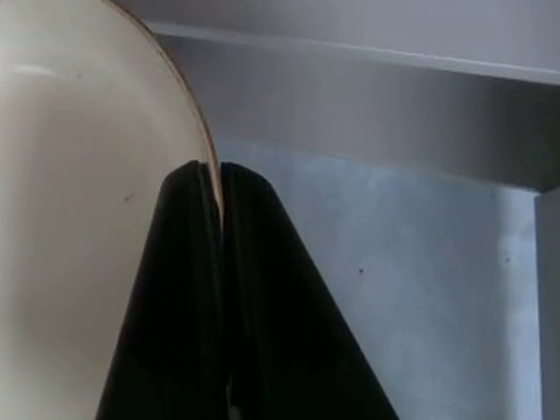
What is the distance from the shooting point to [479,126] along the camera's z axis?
61.7 cm

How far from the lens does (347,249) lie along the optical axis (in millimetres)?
729

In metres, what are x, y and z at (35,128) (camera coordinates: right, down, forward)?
(-0.071, -0.024, 0.166)

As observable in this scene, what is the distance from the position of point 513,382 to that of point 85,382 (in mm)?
636

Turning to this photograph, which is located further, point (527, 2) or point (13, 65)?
point (527, 2)

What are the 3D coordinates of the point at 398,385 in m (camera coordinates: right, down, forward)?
(0.130, 0.199, 0.721)

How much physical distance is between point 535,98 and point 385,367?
0.324 meters

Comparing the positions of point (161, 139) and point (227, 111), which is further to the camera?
point (227, 111)

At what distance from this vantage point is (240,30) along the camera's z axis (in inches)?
15.00

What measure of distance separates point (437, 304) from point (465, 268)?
50 millimetres

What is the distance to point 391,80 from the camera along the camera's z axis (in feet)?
2.068

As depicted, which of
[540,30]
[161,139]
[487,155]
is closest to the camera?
[161,139]

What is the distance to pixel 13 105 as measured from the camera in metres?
0.167

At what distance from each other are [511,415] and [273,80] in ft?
1.449

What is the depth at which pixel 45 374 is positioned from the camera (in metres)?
0.161

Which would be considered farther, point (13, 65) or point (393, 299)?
point (393, 299)

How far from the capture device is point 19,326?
163mm

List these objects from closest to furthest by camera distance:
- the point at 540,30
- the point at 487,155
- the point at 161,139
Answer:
the point at 161,139
the point at 540,30
the point at 487,155

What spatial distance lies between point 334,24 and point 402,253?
0.396 meters

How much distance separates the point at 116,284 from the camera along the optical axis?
15.9cm

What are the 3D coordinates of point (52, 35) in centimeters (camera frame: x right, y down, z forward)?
(-6.3, -4.9, 16.0)

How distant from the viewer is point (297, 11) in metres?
0.378

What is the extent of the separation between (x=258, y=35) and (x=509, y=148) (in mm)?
328
